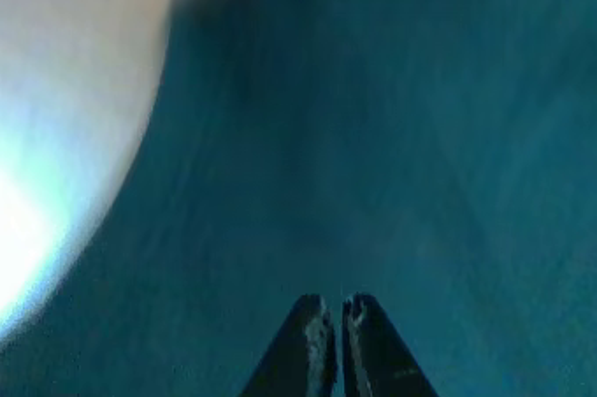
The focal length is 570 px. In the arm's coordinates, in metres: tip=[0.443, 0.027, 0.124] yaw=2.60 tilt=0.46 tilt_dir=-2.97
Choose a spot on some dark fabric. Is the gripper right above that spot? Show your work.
Dark fabric: at (387, 155)
Spot straight below the gripper: (213, 152)
Gap right in the picture: about 0.074 m
Gap up in the picture: about -0.005 m
Picture right, in the arm's axes = (cos(yaw), sin(yaw)) = (cos(2.60), sin(2.60)) = (-0.857, 0.516)
Picture up, in the arm's axes = (-sin(yaw), cos(yaw)) = (-0.516, -0.857)
Move = gap right * picture right + gap up * picture up = 0.074 * (-0.857, 0.516) + (-0.005) * (-0.516, -0.857) = (-0.061, 0.042) m
New position = tip + move = (0.443, 0.027) + (-0.061, 0.042) = (0.382, 0.069) m
Distance to move = sqrt((-0.061)^2 + 0.042^2) = 0.074 m
Lined up (within 0.02 m)? 0.074 >= 0.02, so no
